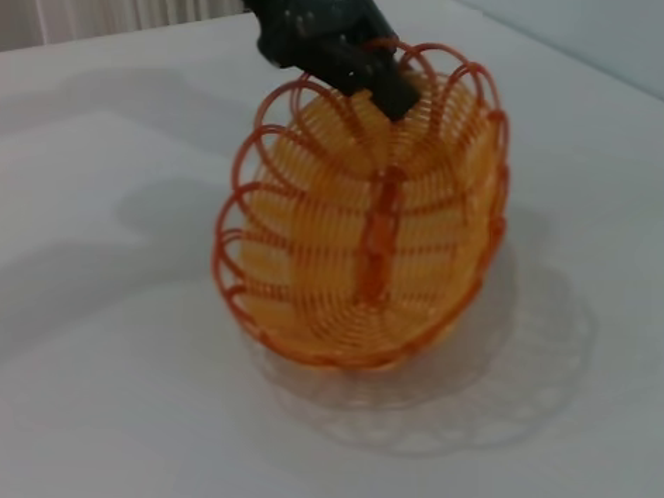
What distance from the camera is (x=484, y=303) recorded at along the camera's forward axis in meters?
0.404

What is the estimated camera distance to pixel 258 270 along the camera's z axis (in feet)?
1.318

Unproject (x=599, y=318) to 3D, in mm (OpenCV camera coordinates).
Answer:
(122, 32, 394)

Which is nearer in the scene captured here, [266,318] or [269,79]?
[266,318]

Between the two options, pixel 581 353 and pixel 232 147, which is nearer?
pixel 581 353

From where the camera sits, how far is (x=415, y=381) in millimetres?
359

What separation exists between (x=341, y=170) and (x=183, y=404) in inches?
6.03

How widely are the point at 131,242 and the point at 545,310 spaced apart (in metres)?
0.213

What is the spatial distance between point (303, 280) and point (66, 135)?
0.243m

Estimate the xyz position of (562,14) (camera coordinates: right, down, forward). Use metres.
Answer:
(0.182, -0.185, 0.685)

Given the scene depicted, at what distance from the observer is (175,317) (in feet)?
1.301

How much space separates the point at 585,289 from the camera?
41.3 centimetres

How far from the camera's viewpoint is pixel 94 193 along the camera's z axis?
491mm

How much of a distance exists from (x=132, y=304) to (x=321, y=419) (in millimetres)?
119

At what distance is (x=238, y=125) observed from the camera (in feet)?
1.863

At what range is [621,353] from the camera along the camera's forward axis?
0.374 metres

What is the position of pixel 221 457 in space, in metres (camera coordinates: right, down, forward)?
(-0.042, 0.080, 0.324)

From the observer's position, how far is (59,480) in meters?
0.315

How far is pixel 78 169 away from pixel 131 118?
7.5cm

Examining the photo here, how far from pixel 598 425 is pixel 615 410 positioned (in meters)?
0.012
